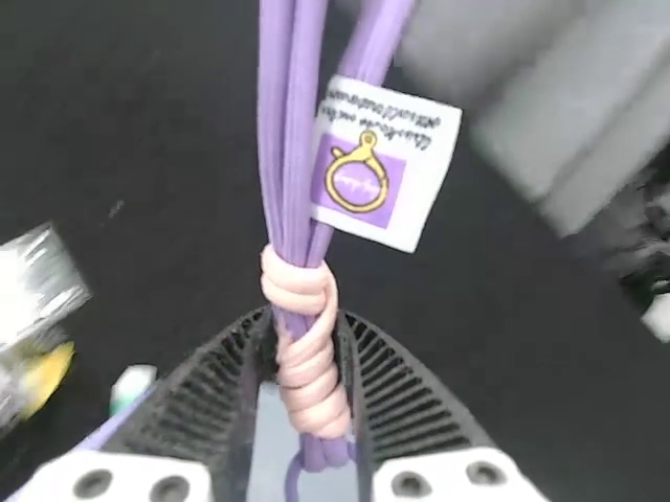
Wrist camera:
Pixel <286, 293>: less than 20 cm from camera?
Yes
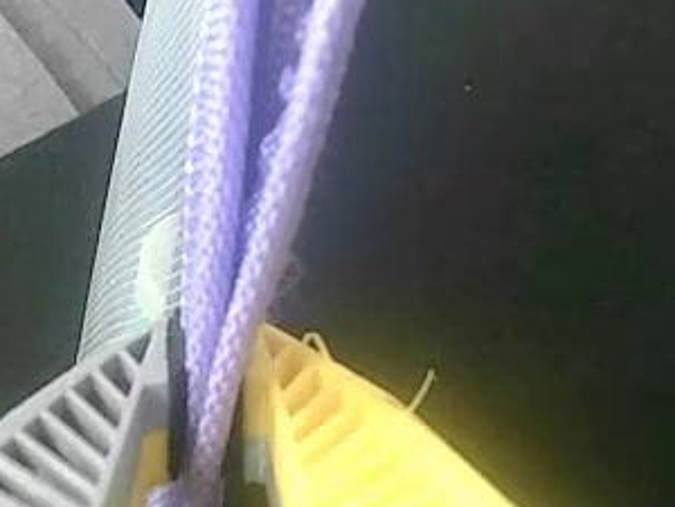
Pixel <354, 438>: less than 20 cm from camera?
Yes
